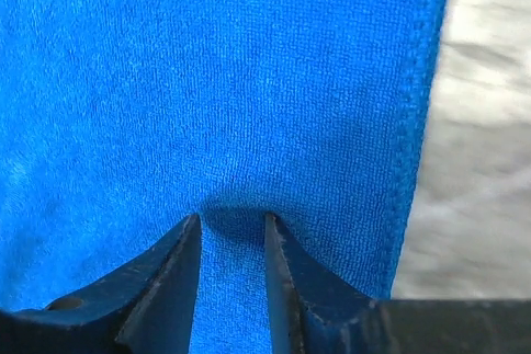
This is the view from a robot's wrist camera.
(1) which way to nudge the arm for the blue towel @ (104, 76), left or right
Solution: I'd say left.
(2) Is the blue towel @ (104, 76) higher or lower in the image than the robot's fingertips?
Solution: In the image, the blue towel @ (104, 76) appears higher than the robot's fingertips.
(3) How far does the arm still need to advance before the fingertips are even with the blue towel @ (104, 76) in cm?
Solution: About 4.1 centimetres along the axis.
